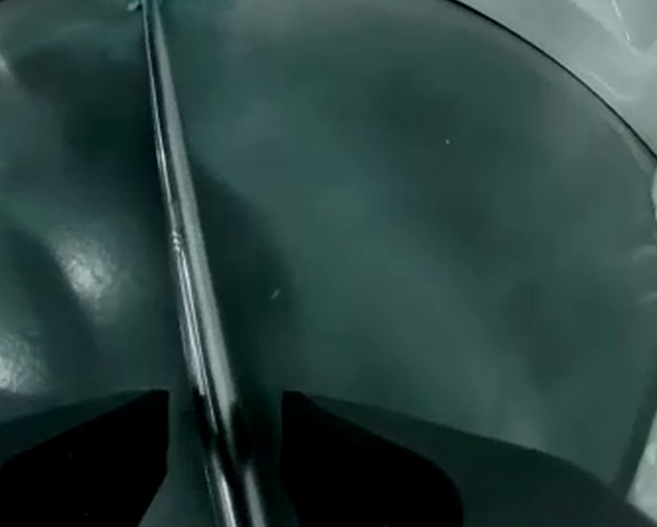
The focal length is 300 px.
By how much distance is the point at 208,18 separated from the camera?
231 millimetres

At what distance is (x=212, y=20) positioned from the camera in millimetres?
230

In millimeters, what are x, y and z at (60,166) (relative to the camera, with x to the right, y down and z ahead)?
(-177, -68, 141)

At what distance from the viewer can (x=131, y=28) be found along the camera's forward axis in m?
0.210

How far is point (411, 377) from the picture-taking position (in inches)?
5.95

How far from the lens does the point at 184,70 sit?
0.637 feet

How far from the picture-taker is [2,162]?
0.421 ft

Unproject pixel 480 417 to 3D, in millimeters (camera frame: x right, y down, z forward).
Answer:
(84, 79, 153)

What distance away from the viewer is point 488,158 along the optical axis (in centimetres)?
22.4

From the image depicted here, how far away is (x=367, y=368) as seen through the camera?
0.147m

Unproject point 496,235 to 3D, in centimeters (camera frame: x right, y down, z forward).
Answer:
(10.9, -1.7, 19.7)

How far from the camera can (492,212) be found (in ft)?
0.669
